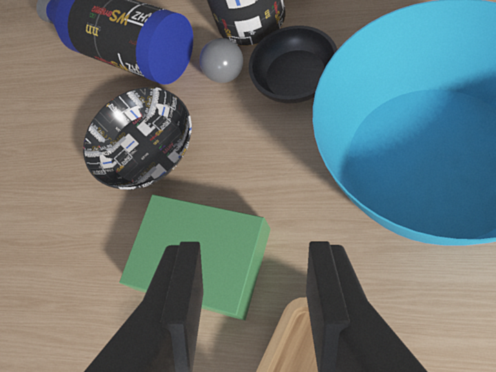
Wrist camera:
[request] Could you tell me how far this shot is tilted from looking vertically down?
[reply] 27°.
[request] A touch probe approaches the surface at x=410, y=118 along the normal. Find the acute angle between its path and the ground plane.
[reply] 90°.
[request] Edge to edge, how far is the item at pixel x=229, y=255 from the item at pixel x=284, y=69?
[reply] 4 inches.
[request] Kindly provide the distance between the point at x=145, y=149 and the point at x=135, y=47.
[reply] 4 inches.
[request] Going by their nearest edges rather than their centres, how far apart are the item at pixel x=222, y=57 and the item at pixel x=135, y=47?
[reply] 1 inch.
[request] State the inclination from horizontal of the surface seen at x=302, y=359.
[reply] 0°.
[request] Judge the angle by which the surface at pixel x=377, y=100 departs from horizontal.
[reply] 72°.
